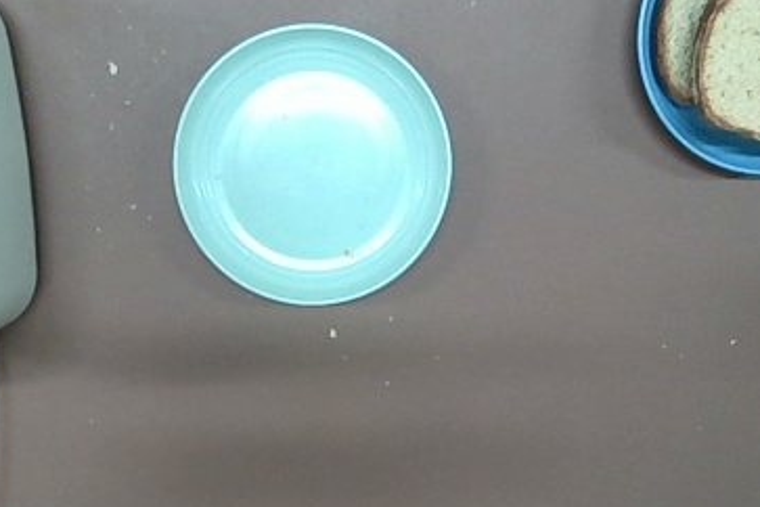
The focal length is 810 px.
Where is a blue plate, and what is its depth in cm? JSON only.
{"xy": [310, 145], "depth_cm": 59.4}
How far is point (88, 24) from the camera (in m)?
0.582
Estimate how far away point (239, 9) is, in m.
0.582
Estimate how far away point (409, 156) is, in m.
0.592
